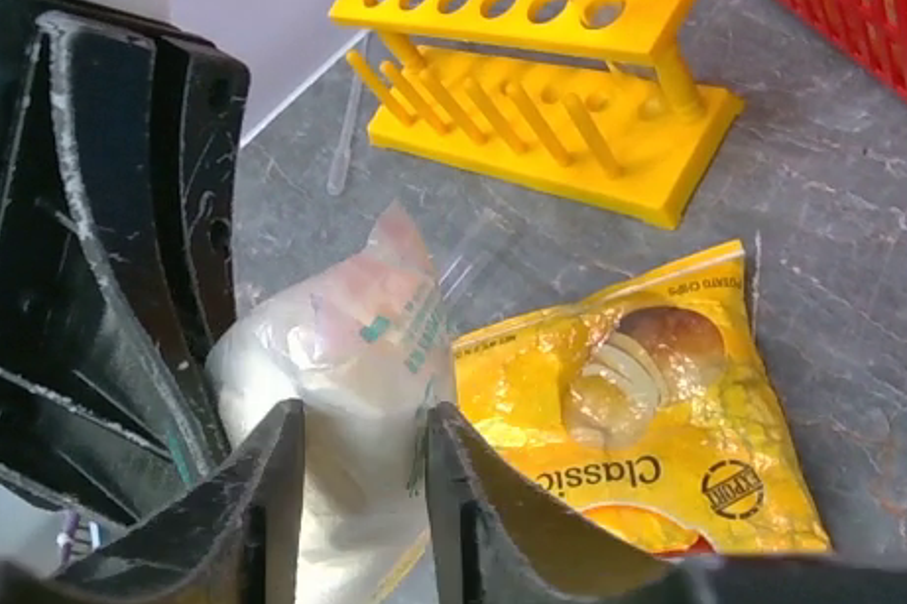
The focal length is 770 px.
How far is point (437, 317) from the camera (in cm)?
16.5
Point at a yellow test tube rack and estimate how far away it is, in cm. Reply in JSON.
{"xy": [620, 138], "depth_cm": 41.6}
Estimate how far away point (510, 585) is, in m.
0.07
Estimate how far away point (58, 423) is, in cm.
17.9
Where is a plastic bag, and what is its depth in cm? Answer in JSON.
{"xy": [628, 398], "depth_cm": 34.9}
